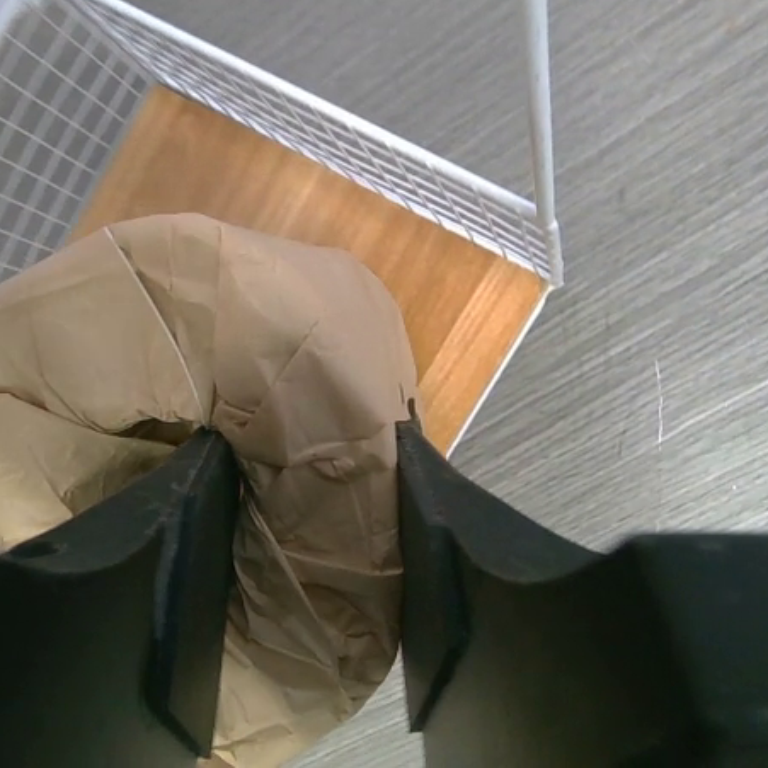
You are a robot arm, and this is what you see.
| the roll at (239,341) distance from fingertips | 3.4 cm |
